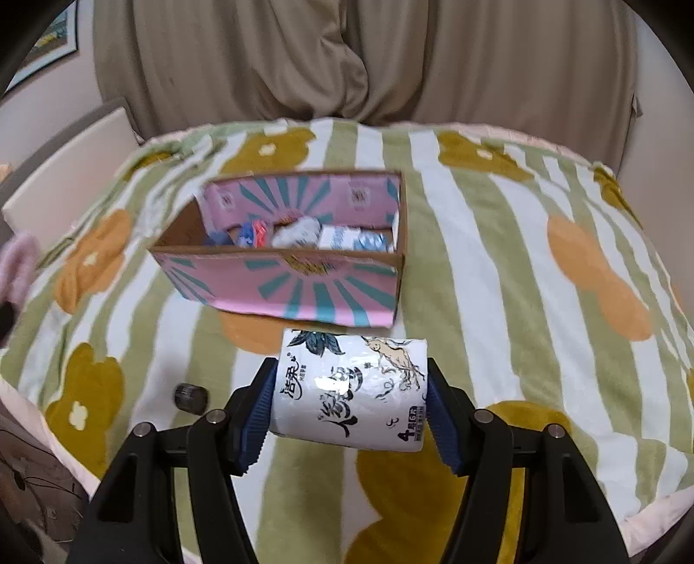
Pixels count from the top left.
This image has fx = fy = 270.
Prompt: Point to the pink cardboard box. Don't guess: give 'unknown' if it isn't shown.
Response: (295,291)

Prompt: Guess how far the spot at (181,290) is from the lens.
Response: Approximately 0.322 m.

